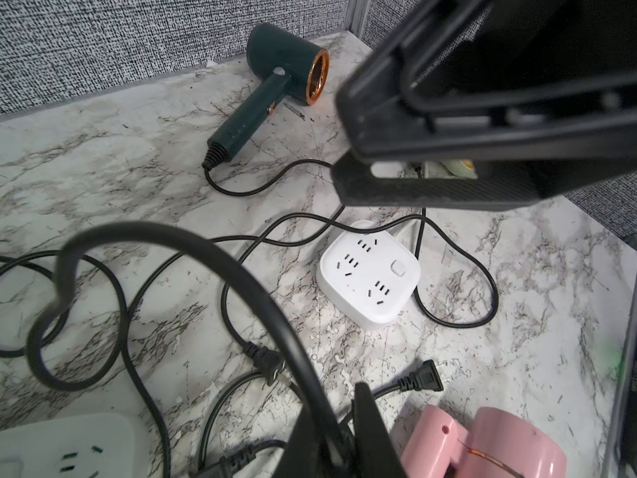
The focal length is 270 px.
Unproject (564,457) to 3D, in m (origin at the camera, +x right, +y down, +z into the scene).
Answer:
(0.187, 0.156, 0.189)

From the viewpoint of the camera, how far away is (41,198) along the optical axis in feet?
0.931

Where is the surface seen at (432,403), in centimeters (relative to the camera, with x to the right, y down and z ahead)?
(11.1, 14.9, 25.0)

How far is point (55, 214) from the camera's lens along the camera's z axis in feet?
0.911

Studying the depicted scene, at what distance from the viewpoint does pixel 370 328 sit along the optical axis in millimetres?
263

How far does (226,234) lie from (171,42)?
0.331m

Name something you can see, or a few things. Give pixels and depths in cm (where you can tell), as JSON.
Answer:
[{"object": "black cord", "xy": [200, 248]}, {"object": "marble table", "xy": [67, 145], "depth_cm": 32.0}, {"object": "white power strip", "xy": [369, 273], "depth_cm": 27.4}]

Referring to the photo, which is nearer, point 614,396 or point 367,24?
point 614,396

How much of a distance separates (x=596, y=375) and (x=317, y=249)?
360mm

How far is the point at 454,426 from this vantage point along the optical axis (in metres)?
0.212

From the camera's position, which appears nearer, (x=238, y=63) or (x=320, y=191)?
(x=320, y=191)

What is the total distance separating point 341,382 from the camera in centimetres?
24.7

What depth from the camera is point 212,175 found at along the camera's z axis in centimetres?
33.6

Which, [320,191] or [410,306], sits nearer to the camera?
[410,306]

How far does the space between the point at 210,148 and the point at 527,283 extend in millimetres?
439

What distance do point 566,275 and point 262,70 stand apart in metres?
0.526

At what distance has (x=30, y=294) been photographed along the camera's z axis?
0.240 meters

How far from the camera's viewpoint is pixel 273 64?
399 millimetres
